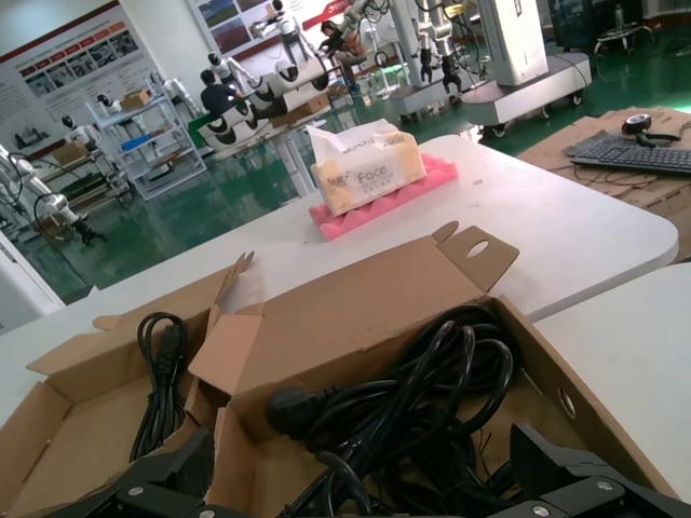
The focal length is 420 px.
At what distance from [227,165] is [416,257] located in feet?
17.866

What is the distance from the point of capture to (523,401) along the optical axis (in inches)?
11.72

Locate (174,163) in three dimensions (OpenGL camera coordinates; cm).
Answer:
(-223.9, 126.6, -545.2)

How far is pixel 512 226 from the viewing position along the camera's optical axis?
1.594 ft

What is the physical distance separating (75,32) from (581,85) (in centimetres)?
633.7

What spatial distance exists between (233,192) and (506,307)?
4116mm

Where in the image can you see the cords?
(433, 378)

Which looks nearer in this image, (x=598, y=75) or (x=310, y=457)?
(x=310, y=457)

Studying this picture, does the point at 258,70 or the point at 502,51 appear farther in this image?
the point at 258,70

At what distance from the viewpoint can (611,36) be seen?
2696 mm

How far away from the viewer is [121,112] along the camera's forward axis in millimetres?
5137

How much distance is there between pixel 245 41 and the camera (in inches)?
234.60

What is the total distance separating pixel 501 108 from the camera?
7.063 ft

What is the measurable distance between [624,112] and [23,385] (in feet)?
6.055

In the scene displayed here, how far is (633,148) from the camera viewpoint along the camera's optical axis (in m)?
1.227

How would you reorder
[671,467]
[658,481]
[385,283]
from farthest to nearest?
1. [385,283]
2. [671,467]
3. [658,481]

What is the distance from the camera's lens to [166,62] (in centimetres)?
588.7

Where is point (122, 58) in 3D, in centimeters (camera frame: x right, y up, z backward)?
(-311.2, 280.5, -579.3)
